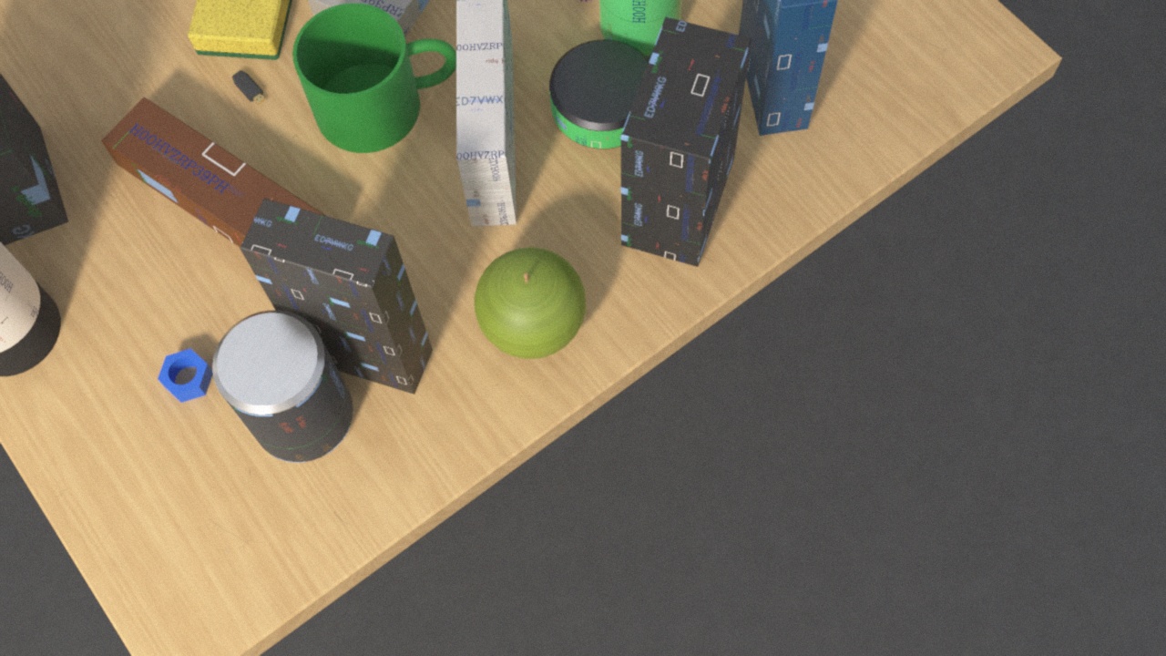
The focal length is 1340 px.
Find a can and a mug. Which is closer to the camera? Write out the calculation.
Can: pixel (283, 385), depth ≈ 87.2 cm
Mug: pixel (359, 64), depth ≈ 109.7 cm
Compare the depths: 87.2 < 109.7
Closer to the camera: can
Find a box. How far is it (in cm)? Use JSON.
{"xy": [785, 59], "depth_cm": 97.2}
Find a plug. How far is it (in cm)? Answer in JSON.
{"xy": [249, 87], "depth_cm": 109.0}
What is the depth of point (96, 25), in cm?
112.7
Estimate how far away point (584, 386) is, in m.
0.984
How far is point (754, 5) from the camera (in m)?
1.007
